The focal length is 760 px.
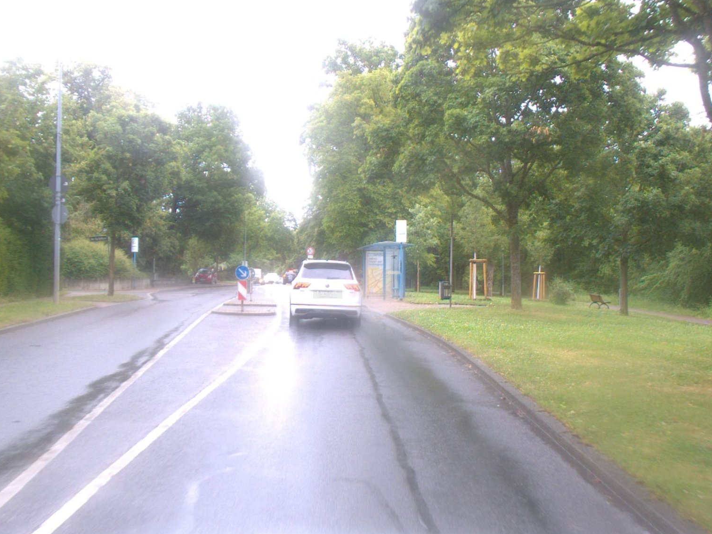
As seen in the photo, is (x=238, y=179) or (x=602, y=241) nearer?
(x=602, y=241)

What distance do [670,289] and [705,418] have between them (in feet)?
136

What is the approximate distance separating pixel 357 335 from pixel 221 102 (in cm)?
5621

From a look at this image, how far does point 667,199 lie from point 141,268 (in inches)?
1334

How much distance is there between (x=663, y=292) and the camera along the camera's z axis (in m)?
48.7

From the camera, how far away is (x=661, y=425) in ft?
23.3

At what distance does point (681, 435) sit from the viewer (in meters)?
6.65

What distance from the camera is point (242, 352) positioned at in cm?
1307

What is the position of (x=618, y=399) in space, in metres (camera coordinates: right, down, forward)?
(2.91, 1.40, 8.52)

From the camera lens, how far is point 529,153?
75.5ft

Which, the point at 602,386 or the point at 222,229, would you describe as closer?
the point at 602,386

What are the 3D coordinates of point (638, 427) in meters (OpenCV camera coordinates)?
(2.56, 1.38, 6.95)

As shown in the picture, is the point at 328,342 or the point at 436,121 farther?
the point at 436,121

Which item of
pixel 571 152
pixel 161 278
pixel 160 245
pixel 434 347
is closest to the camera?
pixel 434 347

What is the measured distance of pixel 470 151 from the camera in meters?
26.6

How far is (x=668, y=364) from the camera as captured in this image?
11483mm

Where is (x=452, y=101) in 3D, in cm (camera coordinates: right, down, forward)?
(277, -455, 2195)

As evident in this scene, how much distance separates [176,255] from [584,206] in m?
39.3

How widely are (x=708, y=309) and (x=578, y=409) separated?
33844 mm

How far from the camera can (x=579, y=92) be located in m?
21.1

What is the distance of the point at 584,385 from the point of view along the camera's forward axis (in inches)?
373

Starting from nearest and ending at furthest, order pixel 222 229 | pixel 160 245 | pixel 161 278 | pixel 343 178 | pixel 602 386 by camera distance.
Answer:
1. pixel 602 386
2. pixel 343 178
3. pixel 160 245
4. pixel 161 278
5. pixel 222 229

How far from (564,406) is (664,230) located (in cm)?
2472
